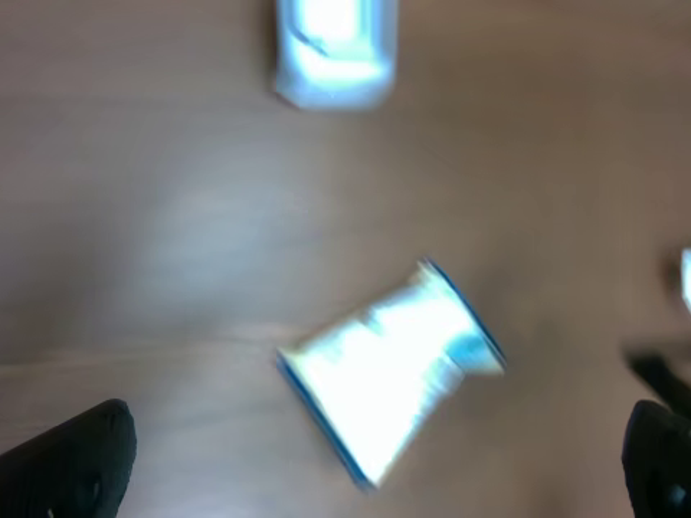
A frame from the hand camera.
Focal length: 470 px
Of the spot at 549,225 and the spot at 128,302, nearest the camera position is the spot at 128,302.
The spot at 628,112 is more remote from the camera than the spot at 160,474 by 242 mm.
The distance from the camera to the spot at 480,455 is 529 mm.
A straight line from the spot at 628,112 to the spot at 480,455 would be 519 mm long.
In the comparison between the spot at 540,360 and the spot at 123,38, the closer to the camera is the spot at 123,38.
